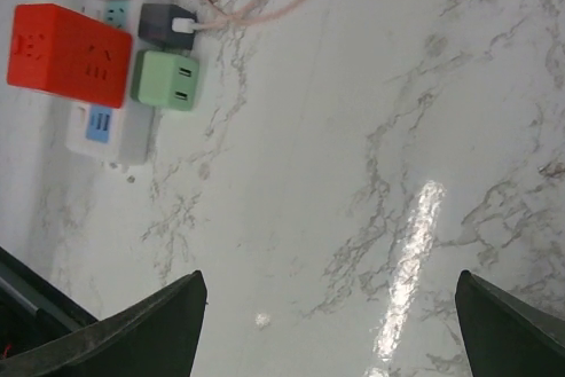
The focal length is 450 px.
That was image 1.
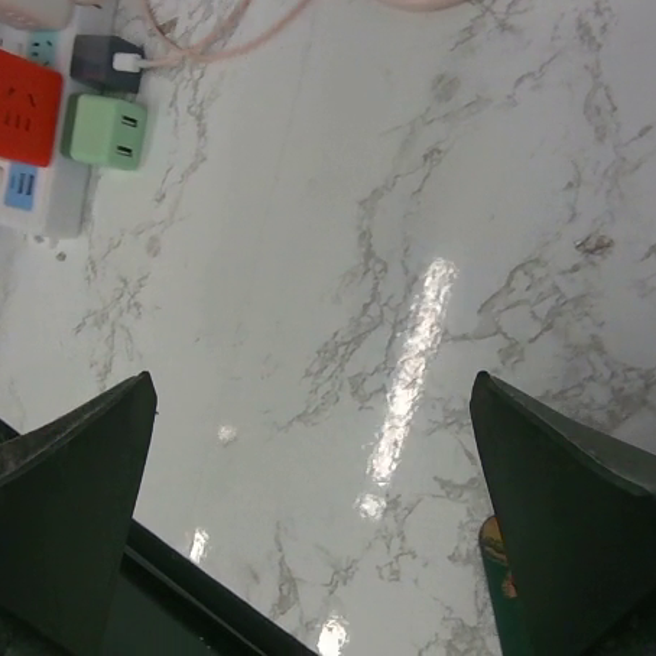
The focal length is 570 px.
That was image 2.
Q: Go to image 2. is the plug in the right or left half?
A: Left
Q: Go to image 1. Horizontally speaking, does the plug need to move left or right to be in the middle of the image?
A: Right
